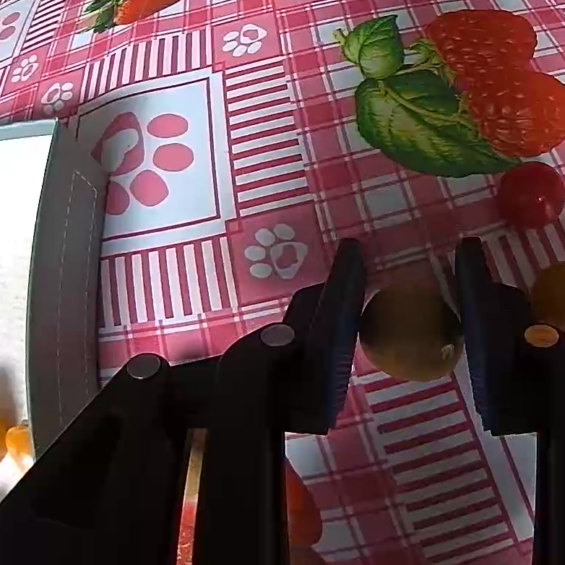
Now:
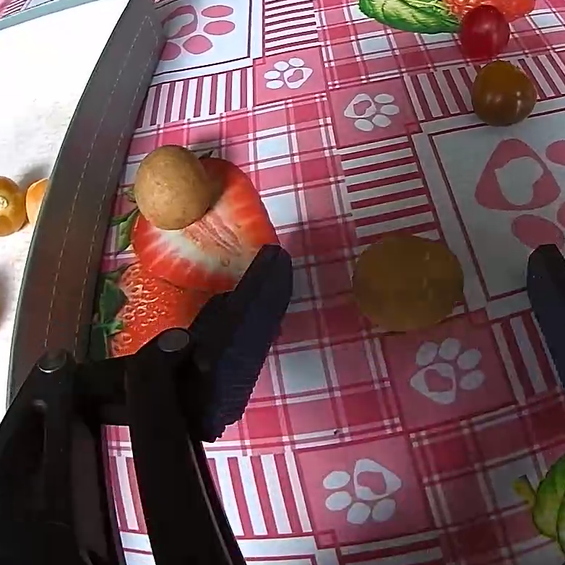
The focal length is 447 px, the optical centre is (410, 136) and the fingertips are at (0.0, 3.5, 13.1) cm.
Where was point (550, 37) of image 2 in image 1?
out of view
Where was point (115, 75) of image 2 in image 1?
[57, 266]
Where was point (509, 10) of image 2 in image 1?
[552, 126]
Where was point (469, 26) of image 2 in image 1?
[517, 188]
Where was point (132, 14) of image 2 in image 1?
[58, 175]
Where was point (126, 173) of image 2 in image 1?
[105, 391]
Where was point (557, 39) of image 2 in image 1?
out of view
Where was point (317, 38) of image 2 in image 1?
[306, 186]
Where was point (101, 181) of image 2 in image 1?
[82, 406]
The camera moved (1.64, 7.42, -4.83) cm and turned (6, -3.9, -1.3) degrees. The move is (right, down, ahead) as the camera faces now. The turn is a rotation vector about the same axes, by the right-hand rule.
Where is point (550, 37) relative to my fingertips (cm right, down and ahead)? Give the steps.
Match in image 1: out of view, so can't triangulate
Depth by eye ~ 19.2 cm
Right of the camera ~ 6.3 cm
Down from the camera ~ -4.5 cm
Offset = (right, down, depth) - fingertips = (6.3, -4.5, 19.2) - (0.0, 3.5, 13.1) = (6.3, -8.0, 6.1) cm
Between the fingers? no
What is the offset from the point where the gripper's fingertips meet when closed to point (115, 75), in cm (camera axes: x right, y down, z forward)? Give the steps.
Match in image 1: (57, 266)
Lens distortion: too large to triangulate
Depth by eye ~ 13.9 cm
Right of the camera ~ -11.0 cm
Down from the camera ~ -2.3 cm
Offset = (right, down, depth) - fingertips = (-11.0, -2.3, 13.9) - (0.0, 3.5, 13.1) = (-11.0, -5.8, 0.8) cm
Between the fingers? no
